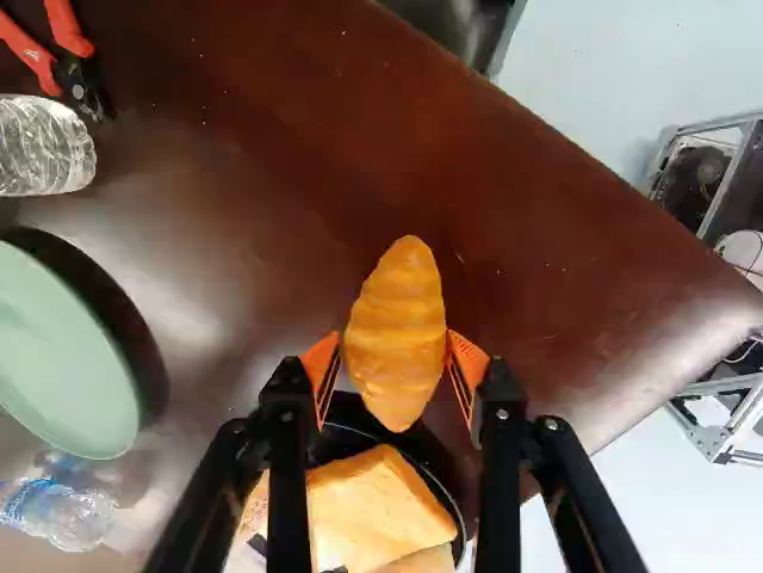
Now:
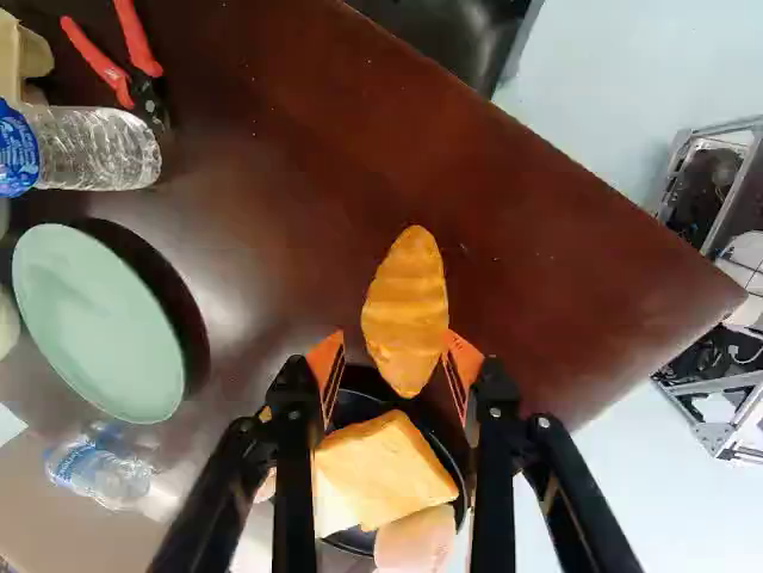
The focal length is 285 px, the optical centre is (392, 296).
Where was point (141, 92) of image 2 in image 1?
[68, 76]
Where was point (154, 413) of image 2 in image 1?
[108, 448]
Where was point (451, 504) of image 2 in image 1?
[448, 543]
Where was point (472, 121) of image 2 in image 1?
[472, 107]
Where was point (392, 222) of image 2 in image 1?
[376, 227]
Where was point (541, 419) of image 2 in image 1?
moved
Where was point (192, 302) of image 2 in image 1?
[144, 323]
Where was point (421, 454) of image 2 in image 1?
[414, 493]
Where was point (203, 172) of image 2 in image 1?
[146, 170]
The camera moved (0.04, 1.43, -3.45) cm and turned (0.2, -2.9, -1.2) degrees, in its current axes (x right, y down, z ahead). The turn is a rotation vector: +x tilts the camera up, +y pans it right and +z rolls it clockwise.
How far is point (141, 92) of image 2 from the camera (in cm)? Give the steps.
In image 1: (68, 76)
Lens distortion: too large to triangulate
Depth ≈ 21.8 cm
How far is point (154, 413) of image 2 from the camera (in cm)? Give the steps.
In image 1: (108, 448)
Lens distortion: too large to triangulate
Depth ≈ 35.0 cm
